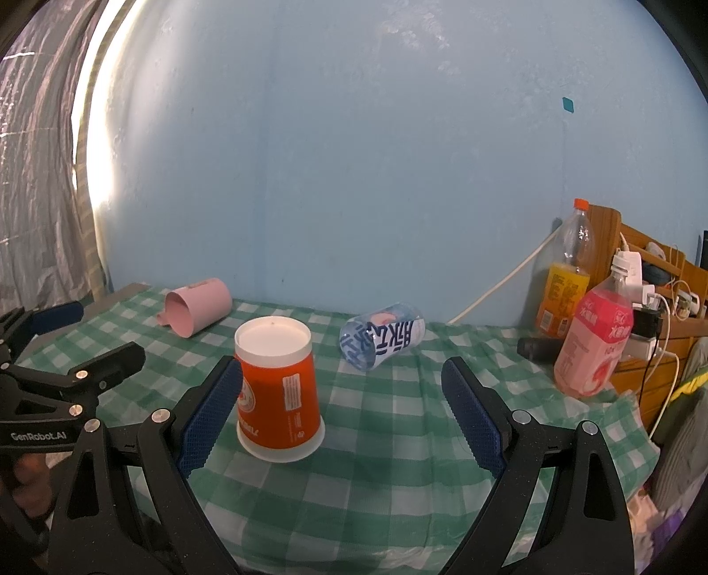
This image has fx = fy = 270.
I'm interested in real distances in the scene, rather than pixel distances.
> So how far is the spot at pixel (305, 359) from the spot at pixel (174, 185)?
Roughly 502 millimetres.
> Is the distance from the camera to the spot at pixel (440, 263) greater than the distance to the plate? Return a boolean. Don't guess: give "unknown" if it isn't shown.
unknown
> For the log: distance between the spot at pixel (334, 97) and the table seen at (376, 465)? Don't guess: give "unknown" if it isn't shown.
Roughly 512 millimetres.
> Give the pixel coordinates of the orange cup. Don't guess: give "unknown" if it isn't shown.
(278, 387)
> nearer the camera? the spot at pixel (260, 437) or the spot at pixel (342, 510)
The spot at pixel (342, 510).
